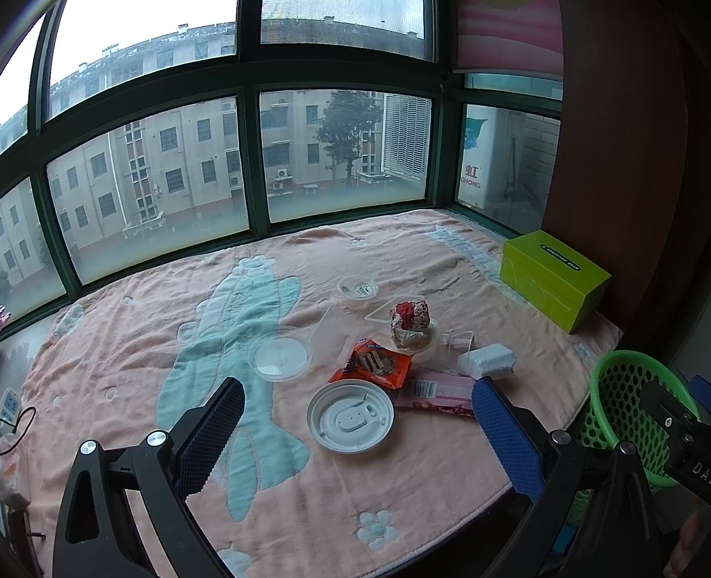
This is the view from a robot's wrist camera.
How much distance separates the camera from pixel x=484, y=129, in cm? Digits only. 91.8
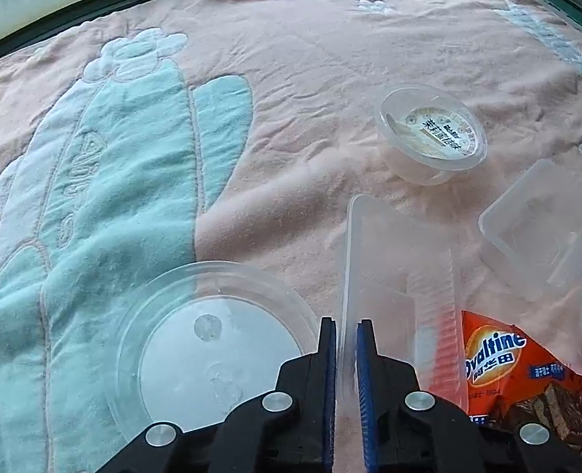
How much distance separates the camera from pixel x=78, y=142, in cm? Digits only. 23.2
